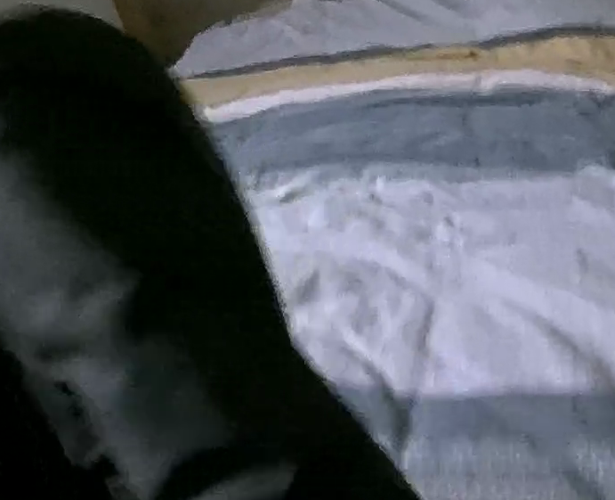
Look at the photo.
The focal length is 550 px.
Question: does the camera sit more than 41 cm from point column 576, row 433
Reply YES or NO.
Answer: NO.

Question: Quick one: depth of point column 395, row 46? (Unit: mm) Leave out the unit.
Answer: 1038

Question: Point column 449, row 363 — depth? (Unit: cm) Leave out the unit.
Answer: 34.3

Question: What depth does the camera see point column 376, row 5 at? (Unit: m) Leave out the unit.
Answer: 1.115

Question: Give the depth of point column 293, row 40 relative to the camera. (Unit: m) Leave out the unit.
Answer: 1.161

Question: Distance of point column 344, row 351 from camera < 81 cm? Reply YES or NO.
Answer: YES.

